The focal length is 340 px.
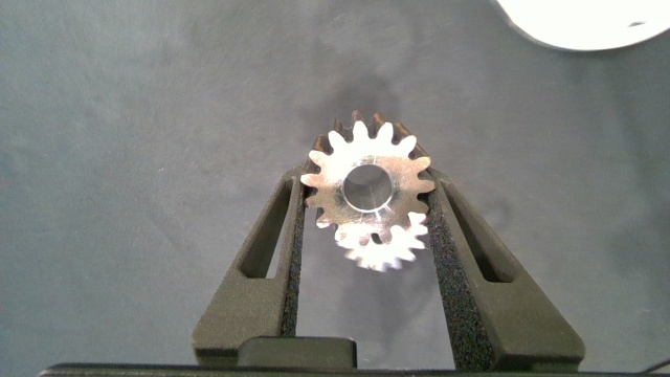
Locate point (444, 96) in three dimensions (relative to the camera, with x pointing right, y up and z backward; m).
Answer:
(0.068, 0.057, -0.210)

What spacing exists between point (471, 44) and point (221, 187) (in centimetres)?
18.1

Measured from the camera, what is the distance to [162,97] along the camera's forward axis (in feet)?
0.695

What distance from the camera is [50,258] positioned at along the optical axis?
23.9cm

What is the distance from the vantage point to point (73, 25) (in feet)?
0.666

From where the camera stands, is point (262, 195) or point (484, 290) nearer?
point (484, 290)

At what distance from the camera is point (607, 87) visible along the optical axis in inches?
8.21

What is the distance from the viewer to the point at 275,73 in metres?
0.208

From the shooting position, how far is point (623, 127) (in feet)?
0.703

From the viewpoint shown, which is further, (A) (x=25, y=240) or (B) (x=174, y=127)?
(A) (x=25, y=240)

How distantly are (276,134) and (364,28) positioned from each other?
83 millimetres

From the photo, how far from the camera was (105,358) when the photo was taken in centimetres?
25.9

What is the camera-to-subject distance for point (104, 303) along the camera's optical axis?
0.247 metres

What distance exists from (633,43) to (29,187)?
0.390 metres

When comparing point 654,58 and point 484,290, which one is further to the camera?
point 654,58

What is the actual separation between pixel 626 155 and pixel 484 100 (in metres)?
0.103

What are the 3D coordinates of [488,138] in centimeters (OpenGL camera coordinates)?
(9.8, 3.2, -21.6)

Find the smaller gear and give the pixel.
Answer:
(366, 186)
